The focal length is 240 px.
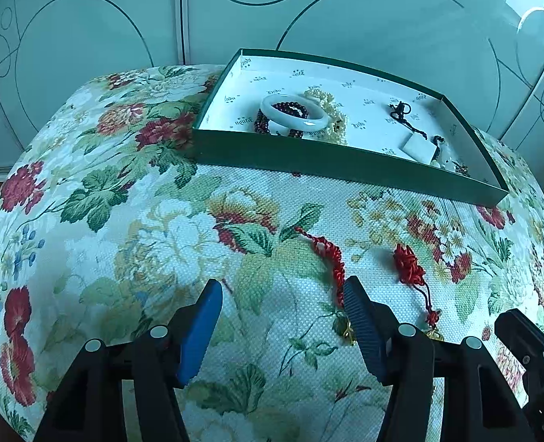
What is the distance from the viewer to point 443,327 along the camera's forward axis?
0.130 meters

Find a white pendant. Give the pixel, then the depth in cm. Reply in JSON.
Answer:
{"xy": [419, 149], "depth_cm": 23.1}

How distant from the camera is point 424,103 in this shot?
0.303m

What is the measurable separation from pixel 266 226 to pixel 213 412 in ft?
0.405

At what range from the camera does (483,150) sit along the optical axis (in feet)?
0.704

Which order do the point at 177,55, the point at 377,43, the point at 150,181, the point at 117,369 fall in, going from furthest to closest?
the point at 177,55 → the point at 377,43 → the point at 150,181 → the point at 117,369

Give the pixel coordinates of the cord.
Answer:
[330, 258]

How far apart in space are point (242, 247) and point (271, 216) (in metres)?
0.031

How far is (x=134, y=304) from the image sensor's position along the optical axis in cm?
12.7

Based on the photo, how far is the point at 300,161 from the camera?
0.181m

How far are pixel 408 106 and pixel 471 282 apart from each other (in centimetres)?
26.9

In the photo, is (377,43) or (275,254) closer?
(275,254)

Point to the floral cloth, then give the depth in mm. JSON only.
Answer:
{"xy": [153, 234], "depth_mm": 154}

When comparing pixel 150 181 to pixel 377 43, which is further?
pixel 377 43

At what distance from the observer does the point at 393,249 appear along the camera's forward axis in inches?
6.43

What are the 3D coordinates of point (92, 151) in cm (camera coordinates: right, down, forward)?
(-18.9, -7.2, 19.6)

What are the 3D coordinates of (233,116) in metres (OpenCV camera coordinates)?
(-0.040, -0.107, 0.231)

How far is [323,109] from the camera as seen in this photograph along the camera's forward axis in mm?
236

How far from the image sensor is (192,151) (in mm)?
201

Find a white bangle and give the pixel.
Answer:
[294, 112]

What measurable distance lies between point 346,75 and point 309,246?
0.277 m
